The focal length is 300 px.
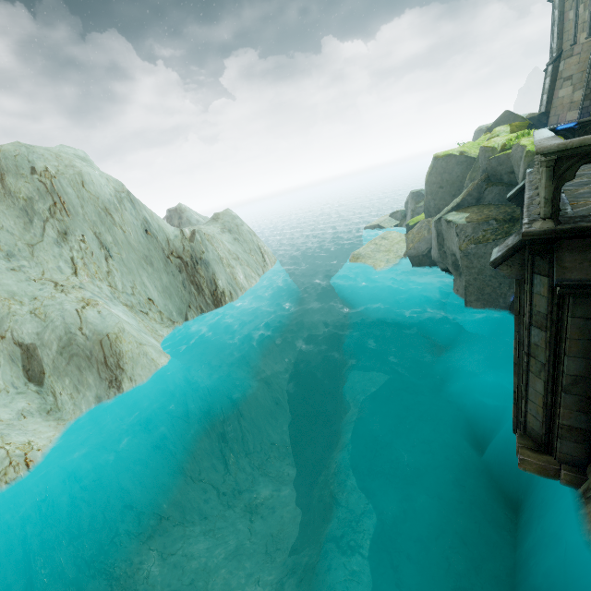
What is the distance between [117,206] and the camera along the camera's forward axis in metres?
20.2

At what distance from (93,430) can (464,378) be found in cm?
1711

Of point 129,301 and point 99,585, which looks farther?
point 129,301

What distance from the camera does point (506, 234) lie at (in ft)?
40.0

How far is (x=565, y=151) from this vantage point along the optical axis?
4.53m

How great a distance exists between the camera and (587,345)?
17.2 feet

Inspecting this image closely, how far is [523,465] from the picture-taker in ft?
22.5

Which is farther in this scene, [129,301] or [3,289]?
[129,301]

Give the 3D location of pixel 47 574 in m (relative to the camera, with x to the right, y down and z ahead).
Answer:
(-8.69, 9.79, 10.36)

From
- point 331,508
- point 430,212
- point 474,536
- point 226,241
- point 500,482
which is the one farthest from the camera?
point 226,241

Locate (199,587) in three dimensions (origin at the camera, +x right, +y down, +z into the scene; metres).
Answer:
(-3.68, 11.16, 11.28)

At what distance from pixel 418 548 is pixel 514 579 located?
241cm

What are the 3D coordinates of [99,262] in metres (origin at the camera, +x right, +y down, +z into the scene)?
(-12.45, -2.08, 18.75)

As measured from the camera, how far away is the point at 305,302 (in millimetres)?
32938

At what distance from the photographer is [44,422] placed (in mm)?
12961

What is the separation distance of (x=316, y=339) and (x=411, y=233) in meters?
12.7

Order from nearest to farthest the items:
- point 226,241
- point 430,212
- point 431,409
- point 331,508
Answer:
point 331,508 < point 431,409 < point 430,212 < point 226,241

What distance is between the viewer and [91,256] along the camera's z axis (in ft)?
60.7

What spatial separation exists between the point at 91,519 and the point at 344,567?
9.80 meters

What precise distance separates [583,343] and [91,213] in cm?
2371

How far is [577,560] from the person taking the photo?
229 inches

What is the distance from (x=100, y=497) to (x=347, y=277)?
64.8 feet

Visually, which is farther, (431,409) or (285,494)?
(285,494)
